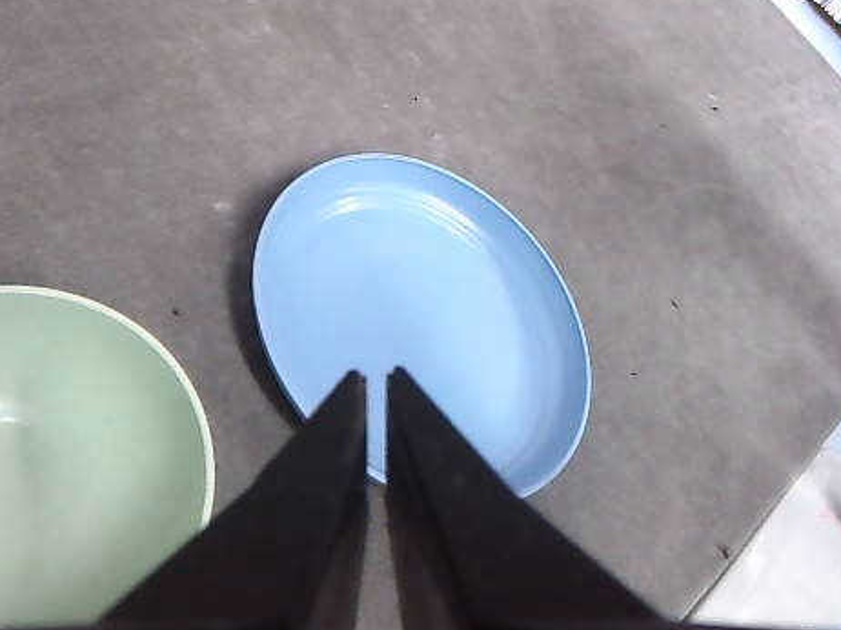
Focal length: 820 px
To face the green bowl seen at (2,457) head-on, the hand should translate 148 mm to the left and 140 mm down.
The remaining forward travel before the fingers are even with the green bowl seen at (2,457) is 165 mm.
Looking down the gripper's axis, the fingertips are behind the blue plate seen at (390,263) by 318 mm.
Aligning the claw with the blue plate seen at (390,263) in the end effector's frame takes 6 mm to the right and 128 mm down.
